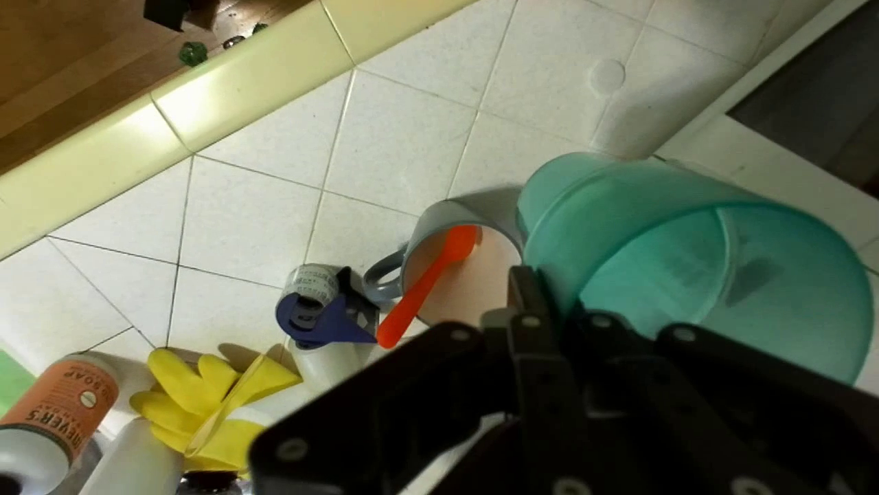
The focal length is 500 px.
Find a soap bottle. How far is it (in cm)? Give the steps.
Location: (66, 405)
Opposite edges: (25, 392), (84, 447)
Span in pixels = √((84 − 25)² + (447 − 392)²) = 81 px
Real span ≈ 6.8 cm
Depth = focal length × real span ÷ span in pixels = 500 × 6.8 ÷ 81 = 42.0 cm
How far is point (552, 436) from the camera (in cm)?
8.0
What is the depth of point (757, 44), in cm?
43.7
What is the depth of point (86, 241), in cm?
44.3
